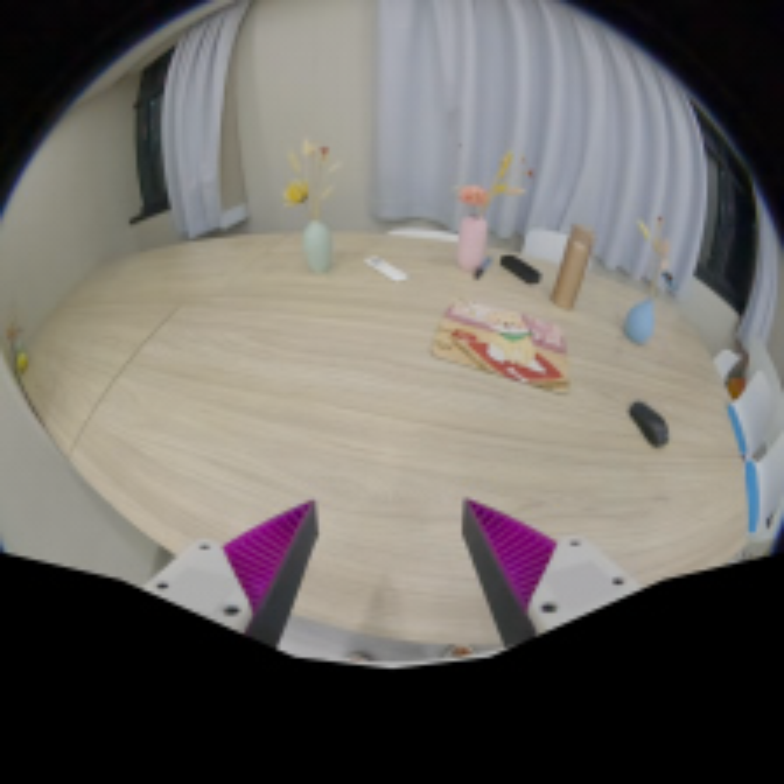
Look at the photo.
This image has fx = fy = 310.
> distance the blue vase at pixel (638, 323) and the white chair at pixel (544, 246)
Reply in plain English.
About 72.3 cm apart.
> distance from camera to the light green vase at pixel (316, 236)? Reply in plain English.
That's 62.5 cm.
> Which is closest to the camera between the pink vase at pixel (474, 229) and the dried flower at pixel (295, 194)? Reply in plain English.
The dried flower sits closer.
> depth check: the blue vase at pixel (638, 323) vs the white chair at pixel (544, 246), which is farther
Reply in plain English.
That's the white chair.
